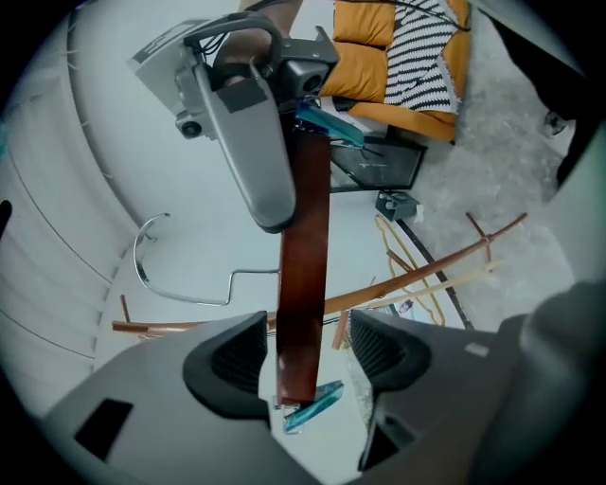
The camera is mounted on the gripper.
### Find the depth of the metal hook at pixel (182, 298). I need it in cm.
That's 80.9 cm.

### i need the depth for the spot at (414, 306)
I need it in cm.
That's 79.3 cm.

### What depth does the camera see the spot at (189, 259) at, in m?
About 1.033 m from the camera.

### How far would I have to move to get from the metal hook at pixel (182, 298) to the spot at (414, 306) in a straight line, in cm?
My estimate is 163.7 cm.

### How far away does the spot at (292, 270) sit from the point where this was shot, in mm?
Around 100 mm.

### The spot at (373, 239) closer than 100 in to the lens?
Yes.

